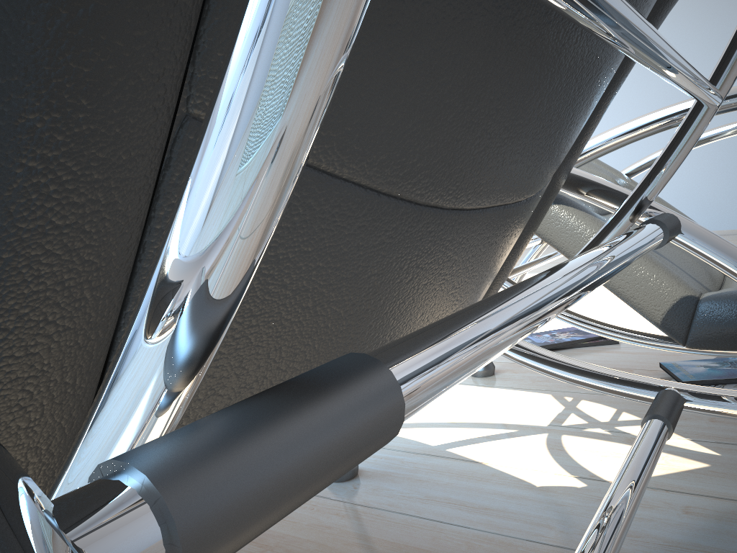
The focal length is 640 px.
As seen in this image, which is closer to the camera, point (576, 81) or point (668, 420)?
point (576, 81)

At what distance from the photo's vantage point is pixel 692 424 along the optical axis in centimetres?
142

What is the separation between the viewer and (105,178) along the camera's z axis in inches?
8.7

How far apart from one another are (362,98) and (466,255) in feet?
0.64

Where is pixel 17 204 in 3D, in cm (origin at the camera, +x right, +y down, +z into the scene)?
(-11, -2, 20)

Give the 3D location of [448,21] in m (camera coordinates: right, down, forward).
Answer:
(0.04, -0.11, 0.28)

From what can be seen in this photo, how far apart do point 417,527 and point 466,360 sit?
3.13ft

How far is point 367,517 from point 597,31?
3.47ft

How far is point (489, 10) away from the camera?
0.30 metres

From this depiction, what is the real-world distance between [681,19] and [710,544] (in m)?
5.19

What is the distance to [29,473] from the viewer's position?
11.1 inches

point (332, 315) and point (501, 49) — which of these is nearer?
point (501, 49)

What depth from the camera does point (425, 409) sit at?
5.62 feet

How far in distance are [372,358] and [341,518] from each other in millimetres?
1055

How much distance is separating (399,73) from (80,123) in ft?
0.46

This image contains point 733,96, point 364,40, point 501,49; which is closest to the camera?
point 364,40

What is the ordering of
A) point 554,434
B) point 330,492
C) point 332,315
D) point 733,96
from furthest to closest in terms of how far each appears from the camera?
1. point 554,434
2. point 330,492
3. point 733,96
4. point 332,315

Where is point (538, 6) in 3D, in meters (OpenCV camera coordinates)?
(0.09, -0.14, 0.32)

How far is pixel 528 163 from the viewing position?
0.44 meters

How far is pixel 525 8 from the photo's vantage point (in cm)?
31

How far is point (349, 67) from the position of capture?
0.27 metres

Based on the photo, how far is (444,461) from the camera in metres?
1.37

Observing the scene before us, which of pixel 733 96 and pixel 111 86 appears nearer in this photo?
pixel 111 86
